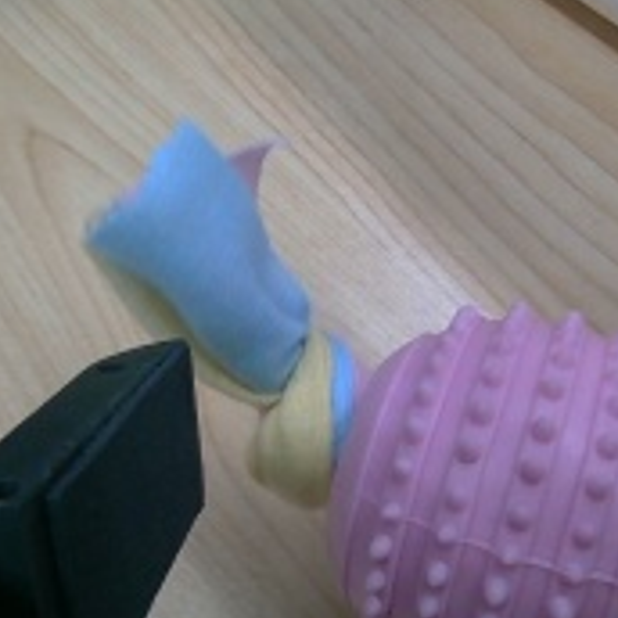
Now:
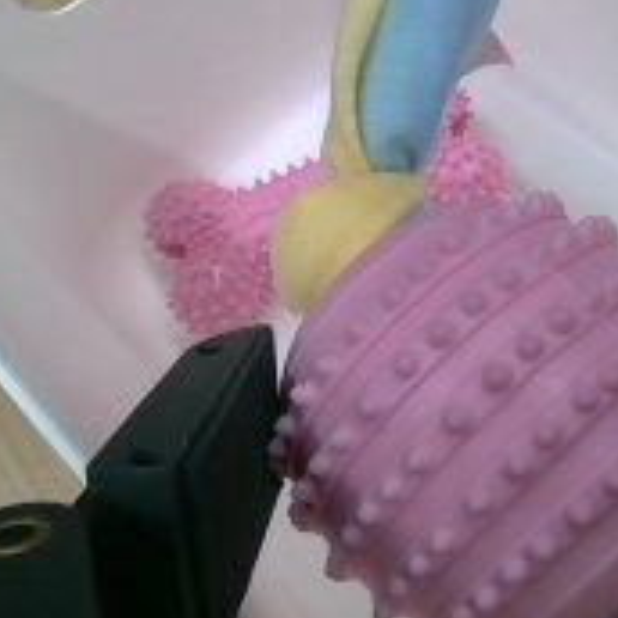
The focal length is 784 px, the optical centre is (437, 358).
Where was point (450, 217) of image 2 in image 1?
moved
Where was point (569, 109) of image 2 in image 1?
out of view
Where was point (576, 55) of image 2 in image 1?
out of view
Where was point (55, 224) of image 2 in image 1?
out of view
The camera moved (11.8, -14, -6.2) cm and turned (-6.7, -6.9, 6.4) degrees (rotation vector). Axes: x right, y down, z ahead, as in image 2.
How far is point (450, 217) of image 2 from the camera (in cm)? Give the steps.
Match in image 1: it moved, so can't triangulate
Depth by eye ≈ 9.0 cm
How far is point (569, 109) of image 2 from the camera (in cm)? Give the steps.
Match in image 1: out of view, so can't triangulate
Depth by eye ≈ 27.3 cm
